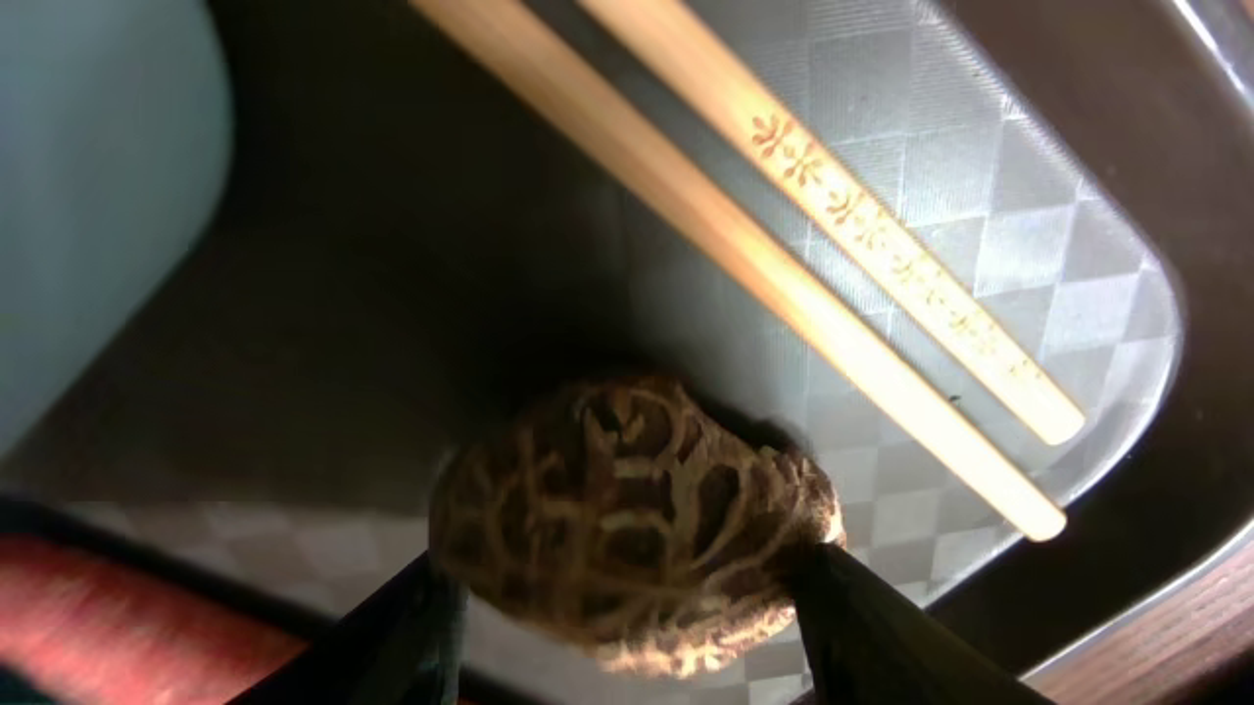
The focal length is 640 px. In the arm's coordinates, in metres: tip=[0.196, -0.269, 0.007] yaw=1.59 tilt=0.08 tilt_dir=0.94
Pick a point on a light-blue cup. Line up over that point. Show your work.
Light-blue cup: pixel (114, 98)
Where the gripper would land: (624, 577)
Gap right in the image ≈ -0.058 m
Gap up in the image ≈ 0.065 m
Image right, in the arm's axes = (cos(yaw), sin(yaw)) = (cos(1.59), sin(1.59)) = (-0.019, 1.000)
Image up, in the arm's axes = (-sin(yaw), cos(yaw)) = (-1.000, -0.019)
Move = gap right × image right + gap up × image up = -0.058 × (-0.019, 1.000) + 0.065 × (-1.000, -0.019) = (-0.064, -0.059) m
Goal = tip + move = (0.196, -0.269) + (-0.064, -0.059) = (0.132, -0.328) m
Distance to move = √((-0.064)² + (-0.059)²) = 0.087 m
Lined up before the move (within 0.02 m)? 0.087 ≥ 0.02, so no
